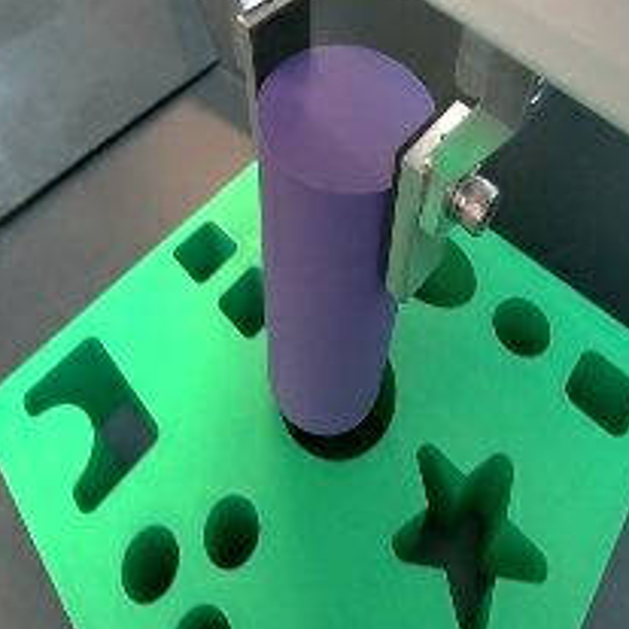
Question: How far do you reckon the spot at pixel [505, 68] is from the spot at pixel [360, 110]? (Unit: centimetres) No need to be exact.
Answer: 5

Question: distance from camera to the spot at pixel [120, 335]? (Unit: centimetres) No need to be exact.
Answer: 23

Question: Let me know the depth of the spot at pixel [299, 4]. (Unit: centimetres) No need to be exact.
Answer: 14

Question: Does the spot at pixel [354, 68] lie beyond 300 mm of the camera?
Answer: no

